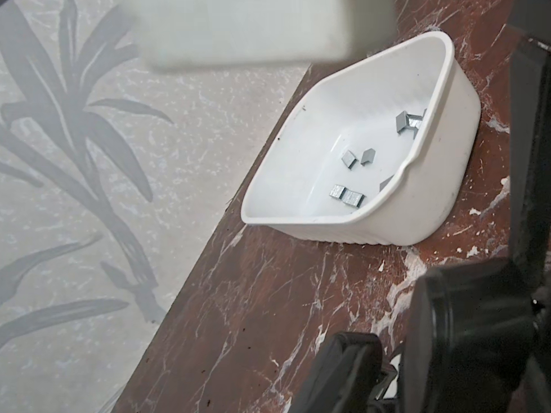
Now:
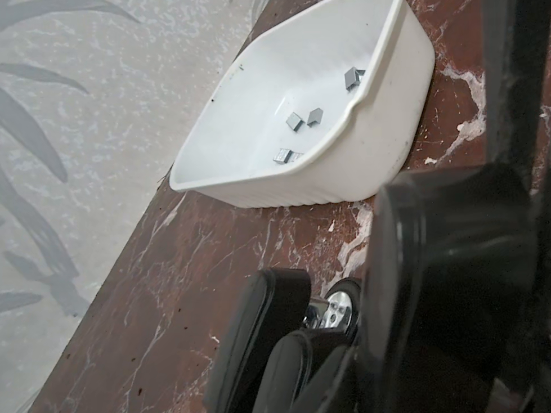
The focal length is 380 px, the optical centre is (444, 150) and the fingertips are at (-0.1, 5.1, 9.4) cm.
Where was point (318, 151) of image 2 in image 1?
[374, 206]
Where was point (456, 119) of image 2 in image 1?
[500, 172]
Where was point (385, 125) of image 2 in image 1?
[434, 179]
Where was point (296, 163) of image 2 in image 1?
[353, 212]
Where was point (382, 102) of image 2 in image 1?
[431, 159]
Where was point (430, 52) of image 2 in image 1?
[476, 103]
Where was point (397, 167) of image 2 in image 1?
[444, 216]
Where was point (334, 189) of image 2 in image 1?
[385, 235]
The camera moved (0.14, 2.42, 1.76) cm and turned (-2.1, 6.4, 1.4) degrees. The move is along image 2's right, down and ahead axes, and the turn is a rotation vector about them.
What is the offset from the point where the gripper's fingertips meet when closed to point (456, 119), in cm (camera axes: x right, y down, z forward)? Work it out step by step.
Match in image 1: (500, 172)
Lens distortion: small, but non-square pixels can throw off triangulation
Depth by eye ≈ 26.1 cm
Right of the camera = (x − centre x) × depth / focal length = (456 − 444) × 26.1 / 380 = 0.8 cm
Down from the camera = (y − centre y) × depth / focal length = (119 − 150) × 26.1 / 380 = -2.1 cm
Offset = (right, down, depth) − fingertips = (0.8, -2.1, 26.1) − (-0.1, 5.1, 9.4) = (0.9, -7.2, 16.7) cm
Between the fingers? no
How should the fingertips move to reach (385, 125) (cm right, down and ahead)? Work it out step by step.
Match in image 1: (434, 179)
Lens distortion: small, but non-square pixels can throw off triangulation
Depth by eye ≈ 23.9 cm
Right of the camera = (x − centre x) × depth / focal length = (385 − 444) × 23.9 / 380 = -3.7 cm
Down from the camera = (y − centre y) × depth / focal length = (125 − 150) × 23.9 / 380 = -1.6 cm
Offset = (right, down, depth) − fingertips = (-3.7, -1.6, 23.9) − (-0.1, 5.1, 9.4) = (-3.6, -6.7, 14.5) cm
Between the fingers? no
